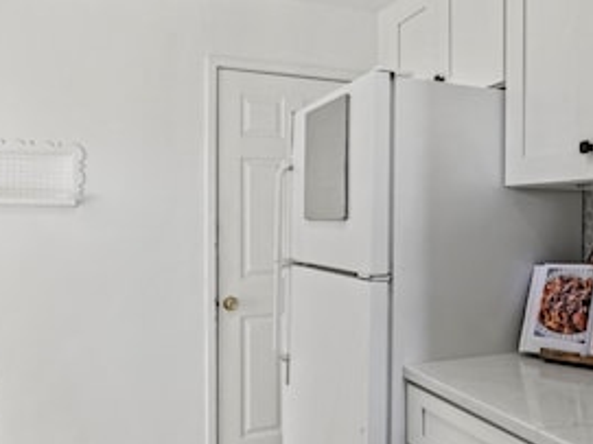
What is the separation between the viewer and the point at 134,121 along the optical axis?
2.90 metres

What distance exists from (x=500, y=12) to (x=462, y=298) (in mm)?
894

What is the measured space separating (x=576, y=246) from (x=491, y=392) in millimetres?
713

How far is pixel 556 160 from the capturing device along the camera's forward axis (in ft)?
5.26

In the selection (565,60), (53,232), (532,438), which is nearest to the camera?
(532,438)

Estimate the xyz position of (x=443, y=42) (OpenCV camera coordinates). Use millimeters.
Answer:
(547, -659, 2300)

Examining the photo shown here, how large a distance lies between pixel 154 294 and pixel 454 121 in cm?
169

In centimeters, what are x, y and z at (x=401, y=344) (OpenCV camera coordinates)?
(29, 33, 169)

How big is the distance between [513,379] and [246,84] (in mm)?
1979

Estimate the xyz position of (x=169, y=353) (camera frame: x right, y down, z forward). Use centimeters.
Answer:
(-54, 58, 295)

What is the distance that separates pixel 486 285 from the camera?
70.2 inches

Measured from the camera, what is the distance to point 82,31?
283 cm

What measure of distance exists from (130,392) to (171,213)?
0.80 metres

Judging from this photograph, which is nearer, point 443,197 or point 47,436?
point 443,197

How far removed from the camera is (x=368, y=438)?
167cm

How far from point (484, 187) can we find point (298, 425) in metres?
1.01

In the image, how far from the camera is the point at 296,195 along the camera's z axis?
7.25ft

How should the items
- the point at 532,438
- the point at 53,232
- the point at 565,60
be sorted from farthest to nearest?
the point at 53,232
the point at 565,60
the point at 532,438

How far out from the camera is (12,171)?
9.13ft

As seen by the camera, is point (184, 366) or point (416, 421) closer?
point (416, 421)

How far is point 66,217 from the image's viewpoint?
2836mm

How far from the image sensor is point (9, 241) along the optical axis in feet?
9.11

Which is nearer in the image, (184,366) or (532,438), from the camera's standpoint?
(532,438)
